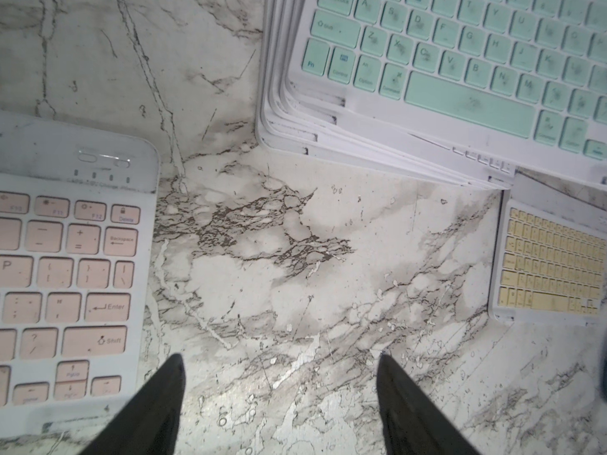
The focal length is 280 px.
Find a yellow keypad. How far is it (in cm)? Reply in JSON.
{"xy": [552, 273], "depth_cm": 34.2}
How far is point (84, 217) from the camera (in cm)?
14.7
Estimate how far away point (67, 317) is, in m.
0.14
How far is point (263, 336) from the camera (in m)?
0.19
